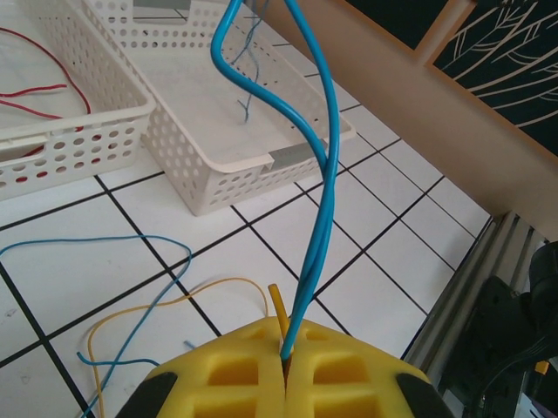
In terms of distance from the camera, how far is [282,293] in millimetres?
329

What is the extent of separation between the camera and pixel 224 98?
48.9 cm

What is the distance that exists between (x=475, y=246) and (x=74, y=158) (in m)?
0.517

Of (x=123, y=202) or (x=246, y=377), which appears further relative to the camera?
(x=123, y=202)

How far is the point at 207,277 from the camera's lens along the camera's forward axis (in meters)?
0.310

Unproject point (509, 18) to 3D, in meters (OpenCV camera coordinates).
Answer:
(0.353, -0.292, 0.519)

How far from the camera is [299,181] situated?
44.3cm

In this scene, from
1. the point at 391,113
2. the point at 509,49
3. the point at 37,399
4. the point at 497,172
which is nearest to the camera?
the point at 37,399

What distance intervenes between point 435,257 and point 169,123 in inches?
14.28

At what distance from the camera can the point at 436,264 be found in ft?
1.447

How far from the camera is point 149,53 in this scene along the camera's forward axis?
47.5 centimetres

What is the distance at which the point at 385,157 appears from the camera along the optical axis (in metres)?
0.563

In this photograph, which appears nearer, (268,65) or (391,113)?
(268,65)

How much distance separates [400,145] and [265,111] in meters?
0.258

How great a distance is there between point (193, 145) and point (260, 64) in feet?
0.890

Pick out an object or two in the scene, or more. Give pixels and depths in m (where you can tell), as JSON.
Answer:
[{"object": "white tiled table", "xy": [366, 287], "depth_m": 0.372}, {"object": "yellow-orange wire", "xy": [210, 285]}, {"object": "thinner loose blue wire", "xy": [189, 252]}, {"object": "bright blue thin plastic-coated cable", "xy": [324, 200]}]

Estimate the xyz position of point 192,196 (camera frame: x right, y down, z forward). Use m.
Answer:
(-0.082, -0.014, 0.333)

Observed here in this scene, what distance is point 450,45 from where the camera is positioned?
58.0cm
